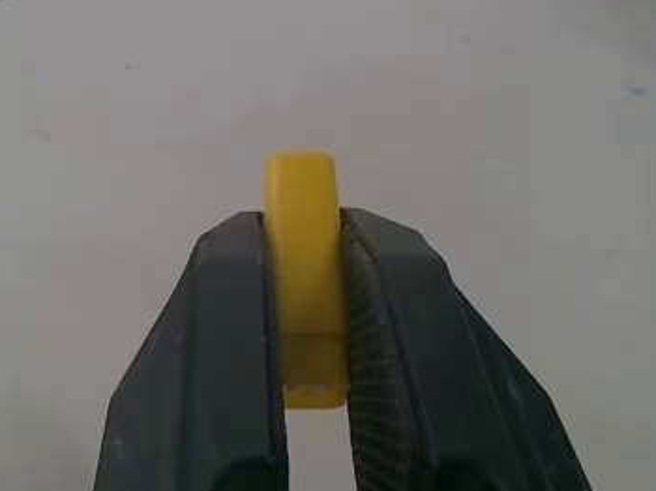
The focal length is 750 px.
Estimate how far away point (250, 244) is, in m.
0.083
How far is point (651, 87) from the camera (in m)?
0.227
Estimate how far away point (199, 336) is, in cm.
6.9
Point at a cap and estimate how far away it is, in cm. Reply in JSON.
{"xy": [304, 237], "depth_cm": 9.1}
